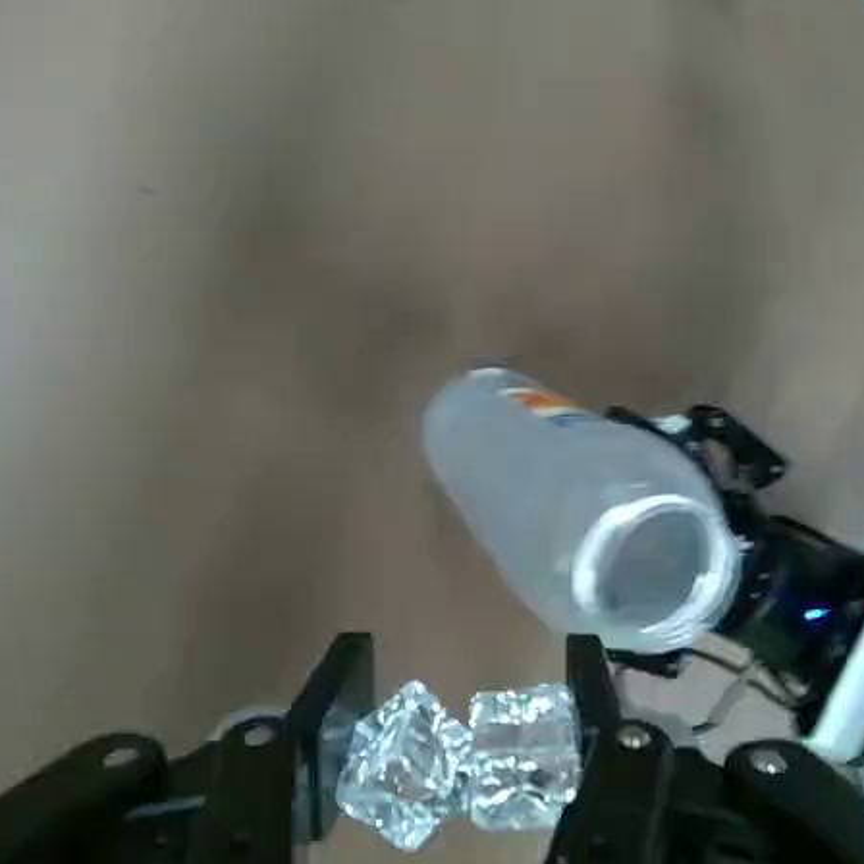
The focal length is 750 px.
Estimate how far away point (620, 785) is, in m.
0.094
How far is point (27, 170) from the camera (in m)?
0.387
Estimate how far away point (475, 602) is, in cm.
50.6
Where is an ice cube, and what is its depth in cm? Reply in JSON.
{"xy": [527, 745], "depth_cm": 12.9}
